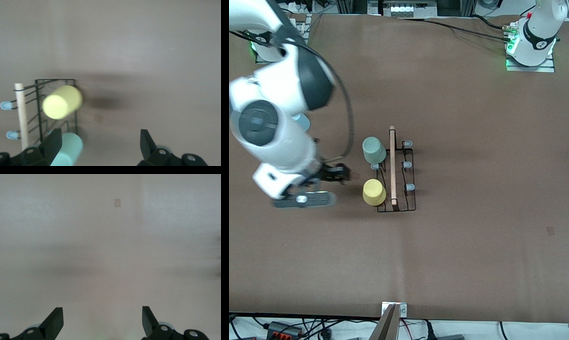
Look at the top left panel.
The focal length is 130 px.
claw tip to the yellow cup near (62, 102) distance: 17 cm.
claw tip to the grey-green cup near (65, 150) distance: 23 cm.
